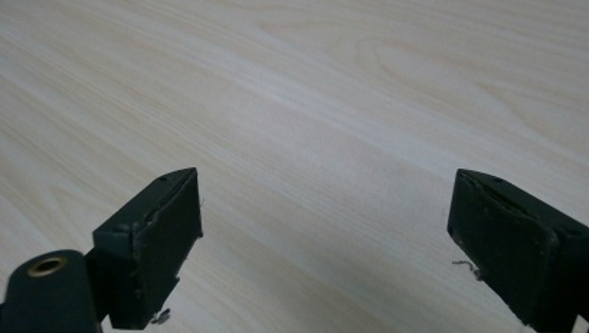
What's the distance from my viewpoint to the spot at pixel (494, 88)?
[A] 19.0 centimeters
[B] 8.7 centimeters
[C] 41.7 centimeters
A

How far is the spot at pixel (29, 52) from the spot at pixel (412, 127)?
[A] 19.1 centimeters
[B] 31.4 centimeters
B

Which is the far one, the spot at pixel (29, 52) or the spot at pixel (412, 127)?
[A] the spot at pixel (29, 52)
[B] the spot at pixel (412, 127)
A

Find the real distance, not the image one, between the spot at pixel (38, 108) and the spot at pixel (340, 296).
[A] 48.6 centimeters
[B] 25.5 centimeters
B

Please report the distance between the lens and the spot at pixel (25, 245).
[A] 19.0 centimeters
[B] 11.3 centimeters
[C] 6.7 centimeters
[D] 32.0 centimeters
A

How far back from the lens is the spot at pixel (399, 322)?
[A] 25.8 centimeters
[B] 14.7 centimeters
B

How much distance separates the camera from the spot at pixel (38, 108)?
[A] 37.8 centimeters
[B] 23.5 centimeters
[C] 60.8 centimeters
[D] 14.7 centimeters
B

